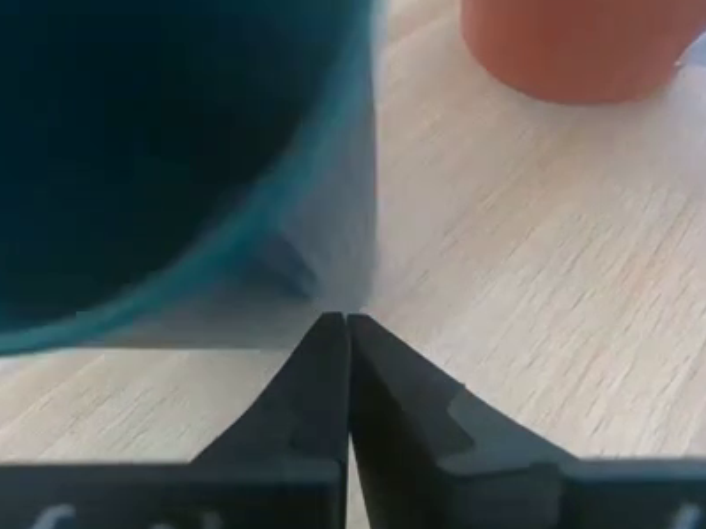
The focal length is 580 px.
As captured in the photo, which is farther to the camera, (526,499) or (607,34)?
(607,34)

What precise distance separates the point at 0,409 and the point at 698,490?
17.2 cm

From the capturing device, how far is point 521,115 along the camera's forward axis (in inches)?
7.49

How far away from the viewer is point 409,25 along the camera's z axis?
0.211 m

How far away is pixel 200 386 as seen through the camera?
0.516 ft

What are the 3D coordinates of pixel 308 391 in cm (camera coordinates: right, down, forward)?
(-0.6, 1.6, 7.3)

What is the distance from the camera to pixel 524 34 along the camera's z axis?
0.568 ft

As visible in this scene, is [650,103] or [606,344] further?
[650,103]

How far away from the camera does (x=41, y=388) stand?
158mm

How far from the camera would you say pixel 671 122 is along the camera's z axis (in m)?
0.185

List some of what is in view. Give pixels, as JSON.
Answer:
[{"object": "green cup", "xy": [73, 124]}]

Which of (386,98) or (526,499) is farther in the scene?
(386,98)

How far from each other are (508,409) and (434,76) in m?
0.113

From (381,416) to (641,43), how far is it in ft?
0.449

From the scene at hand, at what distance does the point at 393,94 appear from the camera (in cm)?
19.8

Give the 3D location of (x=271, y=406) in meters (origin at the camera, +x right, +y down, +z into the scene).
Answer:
(-0.010, 0.017, 0.069)

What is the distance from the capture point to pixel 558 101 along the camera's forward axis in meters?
0.190

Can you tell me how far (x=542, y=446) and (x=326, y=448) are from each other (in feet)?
0.078
